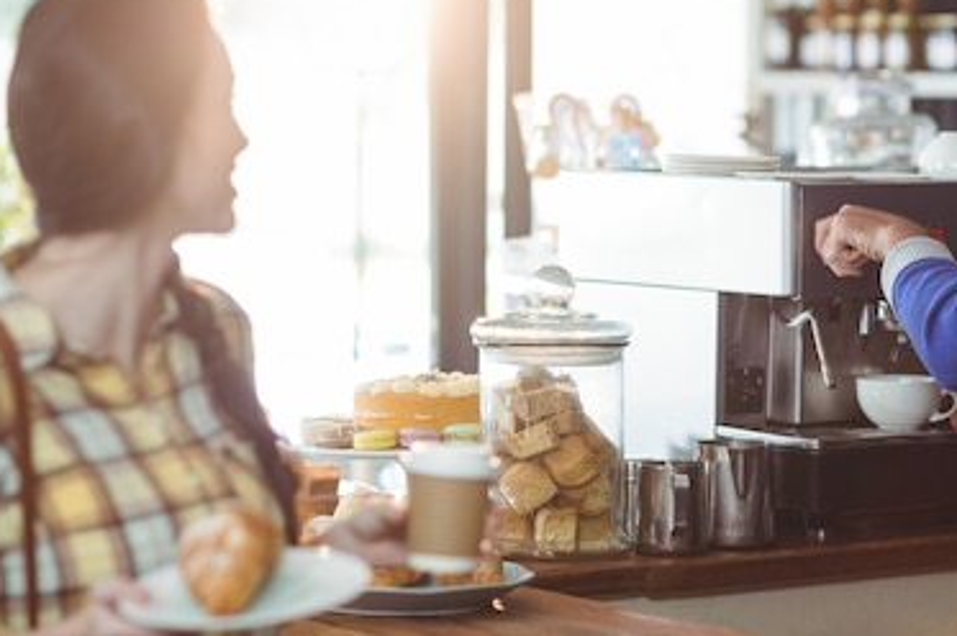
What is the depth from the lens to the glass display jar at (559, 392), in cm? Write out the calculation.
Edge pixels: (548, 263), (570, 556)
True span across the line of sight ≈ 39.0 cm
Span in pixels = √((570 - 548)² + (556 - 263)²) = 294 px
Focal length ≈ 2560 px
Distance = focal length · true span / span in pixels = 2560 · 39.0 / 294 = 339.6 cm
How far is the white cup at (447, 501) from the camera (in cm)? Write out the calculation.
Edge pixels: (445, 442), (445, 575)
True span across the line of sight ≈ 11.1 cm
Span in pixels = 575 - 442 = 133 px
Distance = focal length · true span / span in pixels = 2560 · 11.1 / 133 = 213.7 cm
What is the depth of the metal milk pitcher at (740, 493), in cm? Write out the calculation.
Edge pixels: (733, 438), (739, 550)
True span across the line of sight ≈ 15.2 cm
Span in pixels = √((739 - 733)² + (550 - 438)²) = 112 px
Distance = focal length · true span / span in pixels = 2560 · 15.2 / 112 = 347.4 cm
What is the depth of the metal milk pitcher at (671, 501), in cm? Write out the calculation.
Edge pixels: (666, 459), (666, 555)
True span across the line of sight ≈ 12.9 cm
Span in pixels = 555 - 459 = 96 px
Distance = focal length · true span / span in pixels = 2560 · 12.9 / 96 = 344.0 cm
